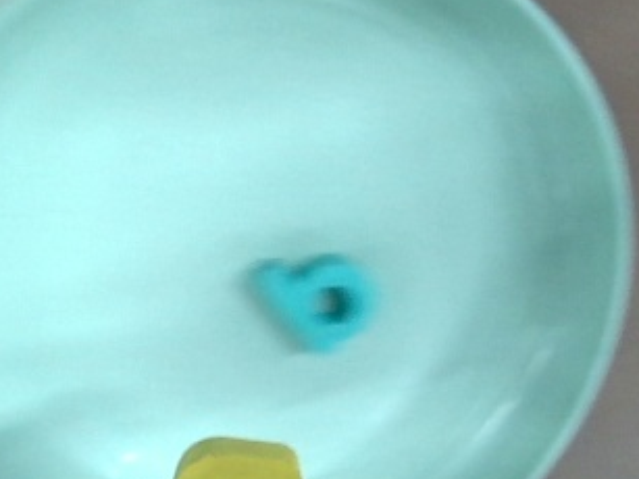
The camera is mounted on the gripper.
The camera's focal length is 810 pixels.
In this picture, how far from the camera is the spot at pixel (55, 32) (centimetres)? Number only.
17.2
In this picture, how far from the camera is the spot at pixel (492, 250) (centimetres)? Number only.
22.9
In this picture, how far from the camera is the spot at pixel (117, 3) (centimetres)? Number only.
17.4
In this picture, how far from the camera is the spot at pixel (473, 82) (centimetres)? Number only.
20.5
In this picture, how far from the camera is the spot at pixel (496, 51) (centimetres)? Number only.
19.8
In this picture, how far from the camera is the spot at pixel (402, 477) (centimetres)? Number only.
24.7
